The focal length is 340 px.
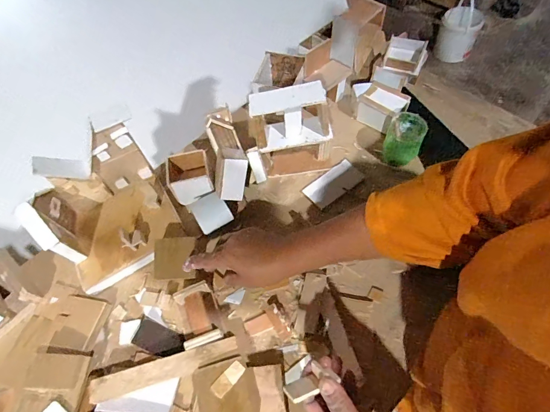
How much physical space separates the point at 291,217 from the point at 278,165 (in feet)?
0.346

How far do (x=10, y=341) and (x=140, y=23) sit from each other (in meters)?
0.991

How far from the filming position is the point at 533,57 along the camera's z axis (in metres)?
2.095

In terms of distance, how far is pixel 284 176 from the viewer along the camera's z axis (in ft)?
1.920

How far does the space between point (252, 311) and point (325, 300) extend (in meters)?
0.103

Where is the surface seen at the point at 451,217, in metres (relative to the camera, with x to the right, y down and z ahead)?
(0.178, 0.011, 0.350)

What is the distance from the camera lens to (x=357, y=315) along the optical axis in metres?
0.455

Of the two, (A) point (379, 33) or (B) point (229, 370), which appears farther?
(A) point (379, 33)

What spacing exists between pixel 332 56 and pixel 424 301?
1.651 ft

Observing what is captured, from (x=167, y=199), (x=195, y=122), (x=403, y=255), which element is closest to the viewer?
(x=403, y=255)

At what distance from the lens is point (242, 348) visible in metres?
0.448

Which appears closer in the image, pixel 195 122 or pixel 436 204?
pixel 436 204

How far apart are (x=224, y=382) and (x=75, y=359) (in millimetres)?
197

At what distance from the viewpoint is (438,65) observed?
196.7 cm

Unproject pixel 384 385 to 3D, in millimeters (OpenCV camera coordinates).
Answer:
(129, 213, 406)

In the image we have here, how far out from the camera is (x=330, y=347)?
1.420 ft

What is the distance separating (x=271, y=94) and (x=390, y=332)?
14.36 inches

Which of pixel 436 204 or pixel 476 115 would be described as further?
pixel 476 115

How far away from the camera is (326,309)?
17.81 inches

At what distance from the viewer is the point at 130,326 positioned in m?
0.472

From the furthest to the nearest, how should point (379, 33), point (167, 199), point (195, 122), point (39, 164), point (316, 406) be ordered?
point (195, 122) → point (379, 33) → point (167, 199) → point (39, 164) → point (316, 406)

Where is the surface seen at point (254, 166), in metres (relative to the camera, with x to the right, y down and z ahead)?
(-0.033, -0.061, 0.525)

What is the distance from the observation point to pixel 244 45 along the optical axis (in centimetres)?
123.3
